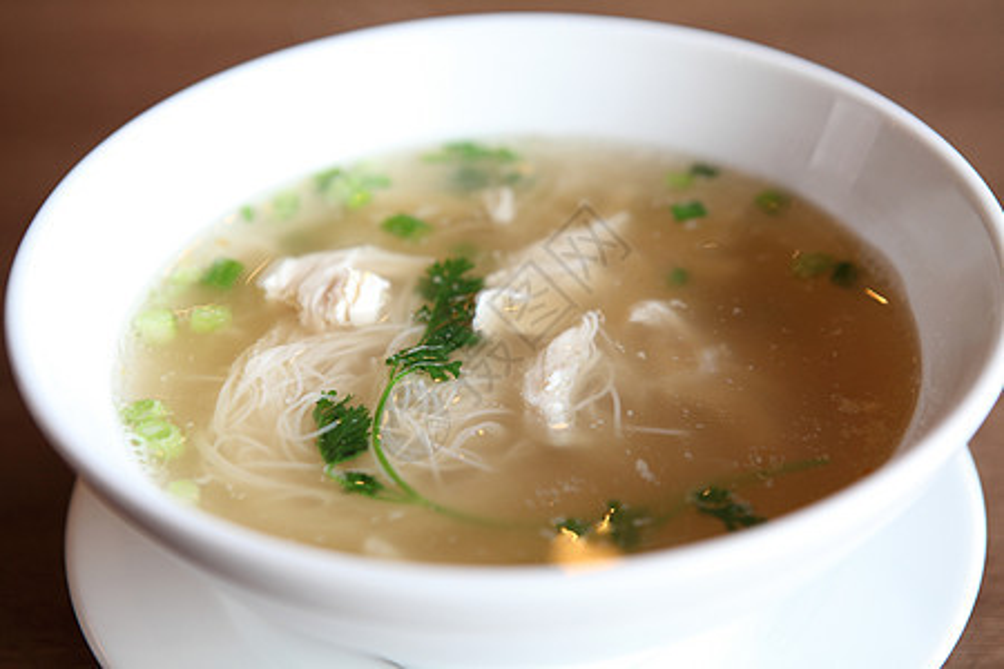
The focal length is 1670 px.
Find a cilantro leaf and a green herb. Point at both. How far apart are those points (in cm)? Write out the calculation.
Cilantro leaf: at (442, 320), depth ≈ 33.6 cm
Green herb: at (402, 364), depth ≈ 32.2 cm
Gap in the image plane ≈ 1.1 cm
Depth gap = 33.6 - 32.2 = 1.4 cm
Straight-line distance = √(gap in the image plane² + depth gap²) = √(1.1² + 1.4²) = 1.8 cm
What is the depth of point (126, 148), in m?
0.329
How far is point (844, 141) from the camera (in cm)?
34.1
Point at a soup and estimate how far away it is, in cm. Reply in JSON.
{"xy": [520, 353], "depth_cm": 32.9}
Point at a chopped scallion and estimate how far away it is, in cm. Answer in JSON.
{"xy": [152, 429], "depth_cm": 30.8}
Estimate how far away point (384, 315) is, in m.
0.341
